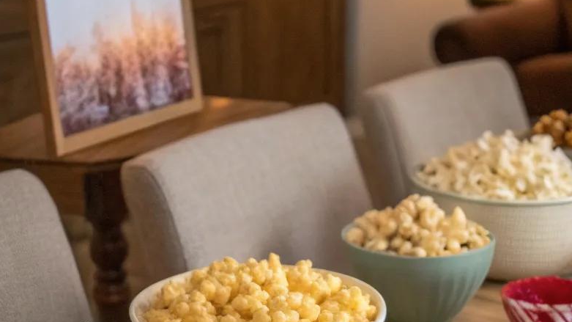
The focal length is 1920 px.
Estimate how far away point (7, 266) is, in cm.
203.6
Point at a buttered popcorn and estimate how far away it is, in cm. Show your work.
Position in the image: (259, 306)
Edge pixels: (142, 315), (373, 306)
Size in the image = √((373 − 142)² + (315 − 306)²) = 231 px
Real size ≈ 22.0 cm
Depth = focal length × real size / size in the image = 1920 × 22.0 / 231 = 182.9 cm
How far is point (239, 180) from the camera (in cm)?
233.6
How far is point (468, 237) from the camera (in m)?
2.140
